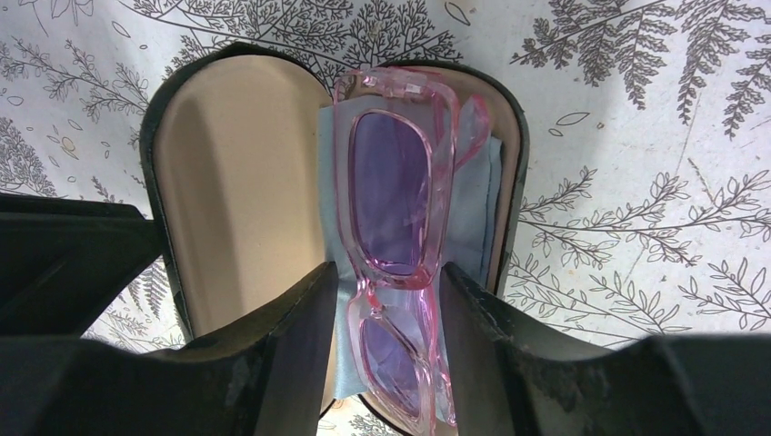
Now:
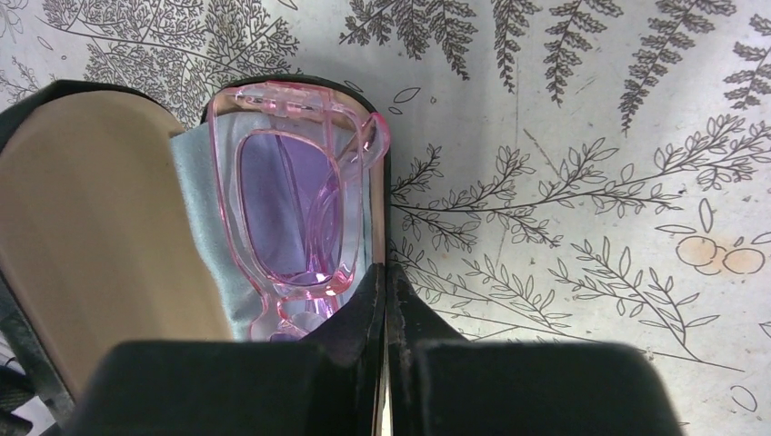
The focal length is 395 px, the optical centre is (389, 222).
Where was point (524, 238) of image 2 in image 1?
[661, 257]
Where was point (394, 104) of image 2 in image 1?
[556, 126]
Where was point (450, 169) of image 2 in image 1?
[600, 191]
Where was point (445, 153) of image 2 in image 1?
[600, 175]
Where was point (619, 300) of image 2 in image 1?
[743, 315]
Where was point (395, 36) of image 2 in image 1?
[576, 62]
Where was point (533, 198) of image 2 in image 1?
[680, 221]
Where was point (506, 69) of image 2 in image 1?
[686, 103]
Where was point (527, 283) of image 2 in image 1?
[653, 299]
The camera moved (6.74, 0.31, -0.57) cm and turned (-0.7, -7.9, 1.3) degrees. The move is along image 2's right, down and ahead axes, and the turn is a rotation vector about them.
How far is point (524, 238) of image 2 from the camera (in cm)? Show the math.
Match in image 1: (661, 257)
Lens distortion: small
Without the rotation = (661, 257) rotated by (0.7, 7.9, -1.3) degrees = (751, 248)
Disparity in x = 751 - 524 = 227 px
Pixels from centre = 751 - 389 = 362 px
Depth = (focal length * move right - pixels from centre * move ahead) / disparity = (395 * 6.74 - 362 * (-0.57)) / 227 = (2662.3 - (-206.34)) / 227 = 2868.64 / 227 = 12.6 cm
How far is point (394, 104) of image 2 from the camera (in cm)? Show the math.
Match in image 1: (556, 126)
Lens distortion: small
Without the rotation = (556, 126) rotated by (0.7, 7.9, -1.3) degrees = (623, 109)
Disparity in x = 623 - 394 = 229 px
Pixels from centre = 623 - 389 = 234 px
Depth = (focal length * move right - pixels from centre * move ahead) / disparity = (395 * 6.74 - 234 * (-0.57)) / 229 = (2662.3 - (-133.38)) / 229 = 2795.68 / 229 = 12.2 cm
